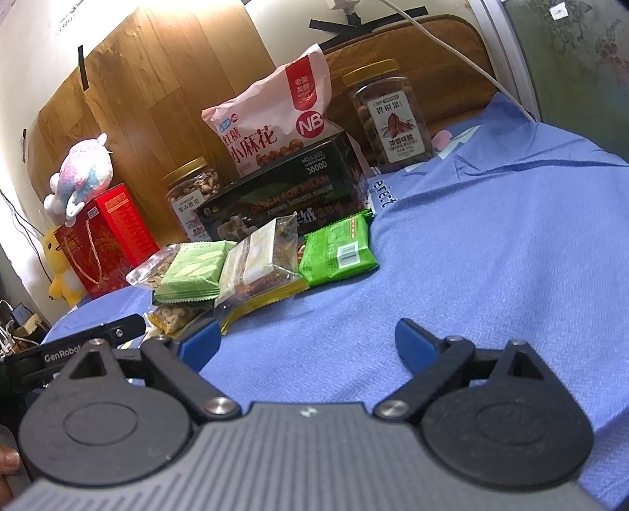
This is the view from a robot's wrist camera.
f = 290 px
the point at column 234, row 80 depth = 46.0 cm.
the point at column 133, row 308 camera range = 37.0 cm.
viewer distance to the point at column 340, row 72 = 42.8 cm.
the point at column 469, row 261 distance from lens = 17.2 cm.
